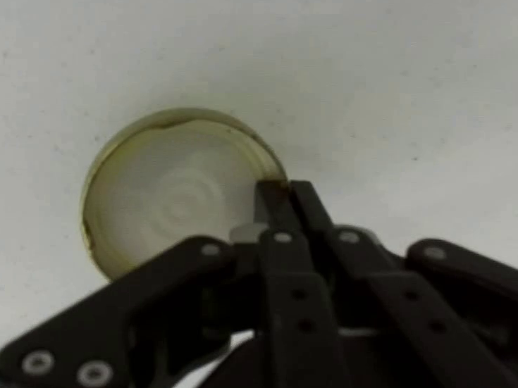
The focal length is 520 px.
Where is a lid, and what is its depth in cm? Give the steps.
Pixel: (161, 191)
Endpoints: (81, 214), (272, 149)
Size in the image = sqrt((272 - 81)**2 + (214 - 149)**2) = 202 px
True size ~ 6.3 cm
Distance = focal length * true size / size in the image = 520 * 6.3 / 202 = 16.2 cm
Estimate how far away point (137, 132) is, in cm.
15.4
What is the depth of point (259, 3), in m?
0.159
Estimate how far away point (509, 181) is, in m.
0.205
